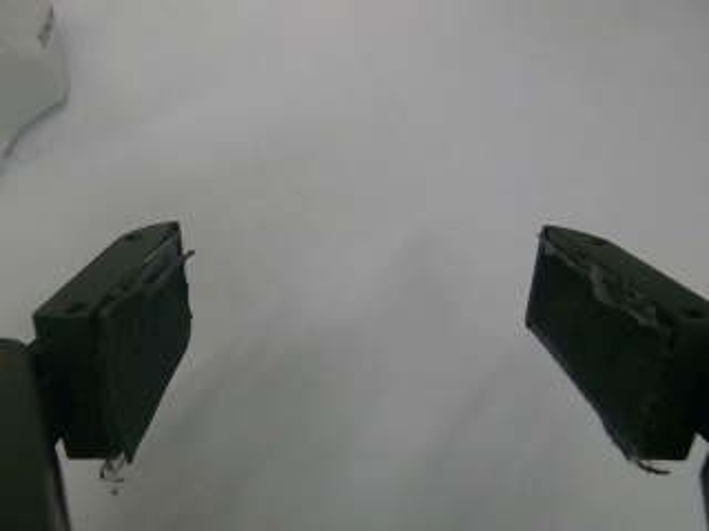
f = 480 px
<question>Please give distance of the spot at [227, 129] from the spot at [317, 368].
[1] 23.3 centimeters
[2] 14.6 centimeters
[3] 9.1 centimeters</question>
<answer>[3] 9.1 centimeters</answer>
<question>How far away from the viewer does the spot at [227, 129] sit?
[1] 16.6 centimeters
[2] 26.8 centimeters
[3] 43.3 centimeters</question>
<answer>[1] 16.6 centimeters</answer>
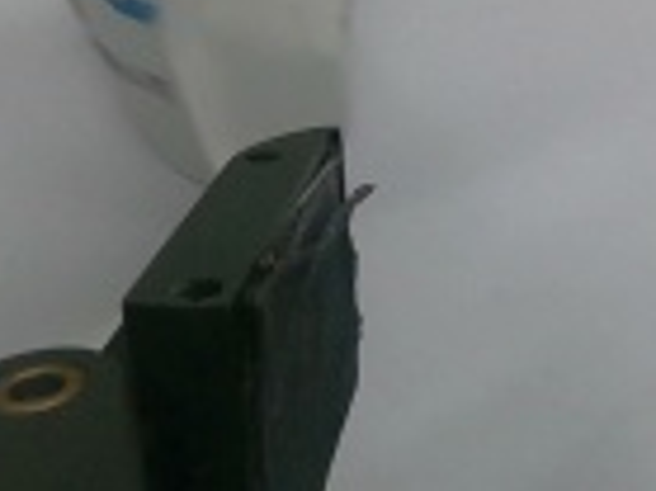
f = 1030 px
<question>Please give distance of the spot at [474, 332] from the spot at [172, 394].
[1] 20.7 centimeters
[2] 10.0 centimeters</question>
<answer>[2] 10.0 centimeters</answer>
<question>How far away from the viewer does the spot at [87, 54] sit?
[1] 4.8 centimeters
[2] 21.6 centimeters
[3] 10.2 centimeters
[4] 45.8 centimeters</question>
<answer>[2] 21.6 centimeters</answer>
